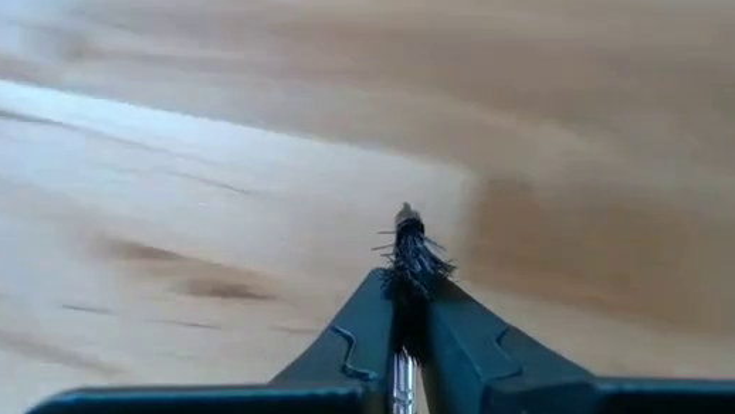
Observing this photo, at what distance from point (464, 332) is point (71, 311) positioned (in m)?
0.159

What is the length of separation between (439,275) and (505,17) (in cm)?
7.7

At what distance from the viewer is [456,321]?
0.252 feet

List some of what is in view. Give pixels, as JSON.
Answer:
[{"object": "makeup brush", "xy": [407, 255]}]

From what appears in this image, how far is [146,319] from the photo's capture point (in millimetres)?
163

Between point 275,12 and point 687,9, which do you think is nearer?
point 687,9

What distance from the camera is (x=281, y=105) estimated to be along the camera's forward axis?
0.475 ft

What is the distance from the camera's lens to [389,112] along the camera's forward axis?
13.8 cm

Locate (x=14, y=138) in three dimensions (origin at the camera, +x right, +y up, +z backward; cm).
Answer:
(-12.9, 2.5, -16.7)

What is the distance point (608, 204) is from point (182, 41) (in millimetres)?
140

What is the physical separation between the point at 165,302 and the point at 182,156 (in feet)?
0.169

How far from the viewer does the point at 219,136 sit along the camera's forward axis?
0.492 ft

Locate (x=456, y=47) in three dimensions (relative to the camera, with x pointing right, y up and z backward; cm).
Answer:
(2.5, 4.6, -13.2)

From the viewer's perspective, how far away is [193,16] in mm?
148

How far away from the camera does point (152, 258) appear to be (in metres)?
0.160

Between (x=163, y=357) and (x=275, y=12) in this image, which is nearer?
(x=275, y=12)

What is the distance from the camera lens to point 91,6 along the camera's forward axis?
15.5 centimetres

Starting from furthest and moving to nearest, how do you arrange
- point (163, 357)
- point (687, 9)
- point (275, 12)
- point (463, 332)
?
point (163, 357), point (275, 12), point (687, 9), point (463, 332)
